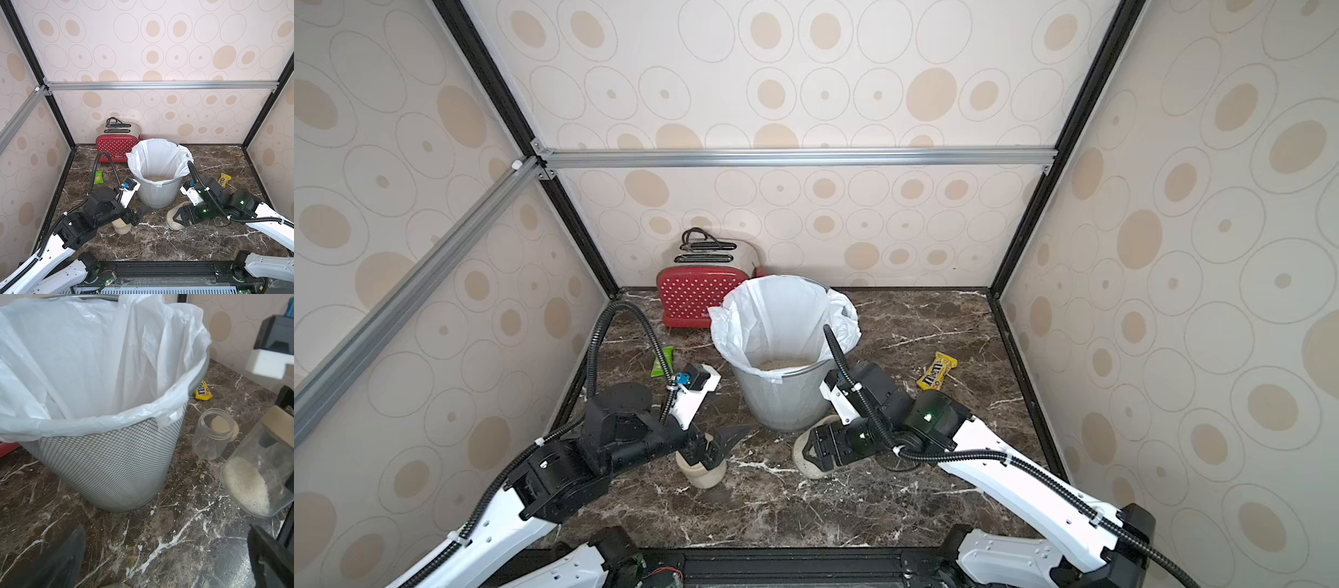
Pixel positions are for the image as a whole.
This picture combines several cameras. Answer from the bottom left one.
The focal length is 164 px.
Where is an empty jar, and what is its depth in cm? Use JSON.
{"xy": [211, 436], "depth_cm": 35.8}
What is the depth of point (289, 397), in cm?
19.8
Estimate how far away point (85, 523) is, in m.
0.330
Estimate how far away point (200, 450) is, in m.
0.416
